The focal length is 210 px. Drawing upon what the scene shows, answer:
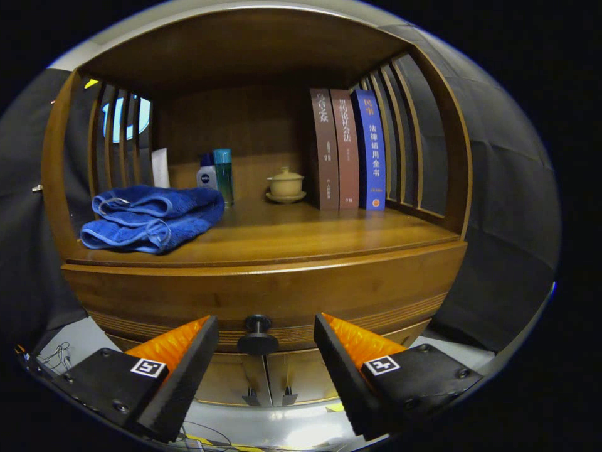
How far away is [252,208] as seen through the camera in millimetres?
381

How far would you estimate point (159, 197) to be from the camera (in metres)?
0.198

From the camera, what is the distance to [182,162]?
16.95 inches

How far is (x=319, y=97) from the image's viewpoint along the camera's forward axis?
0.300 meters

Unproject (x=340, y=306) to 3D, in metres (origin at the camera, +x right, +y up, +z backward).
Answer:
(0.038, -0.083, -0.173)

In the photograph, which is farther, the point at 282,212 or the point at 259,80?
the point at 259,80

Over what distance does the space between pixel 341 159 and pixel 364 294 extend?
0.881ft

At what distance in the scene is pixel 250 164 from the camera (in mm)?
466

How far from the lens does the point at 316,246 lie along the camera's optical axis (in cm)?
20.0

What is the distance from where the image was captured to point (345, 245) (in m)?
0.201

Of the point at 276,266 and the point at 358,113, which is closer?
the point at 276,266

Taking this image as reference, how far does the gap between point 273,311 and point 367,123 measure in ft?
1.175

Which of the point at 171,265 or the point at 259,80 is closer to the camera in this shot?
the point at 171,265

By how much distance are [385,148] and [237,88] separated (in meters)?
0.394

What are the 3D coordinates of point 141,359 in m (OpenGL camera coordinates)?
(-0.068, -0.069, -0.051)

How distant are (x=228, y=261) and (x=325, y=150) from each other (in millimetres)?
274

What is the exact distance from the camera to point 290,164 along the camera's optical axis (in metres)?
0.482

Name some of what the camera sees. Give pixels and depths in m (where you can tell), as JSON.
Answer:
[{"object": "rumpled blue terry towel", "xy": [152, 218], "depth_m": 0.193}, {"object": "round black drawer knob", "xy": [258, 336]}, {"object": "countertop", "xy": [300, 236], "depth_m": 0.231}]
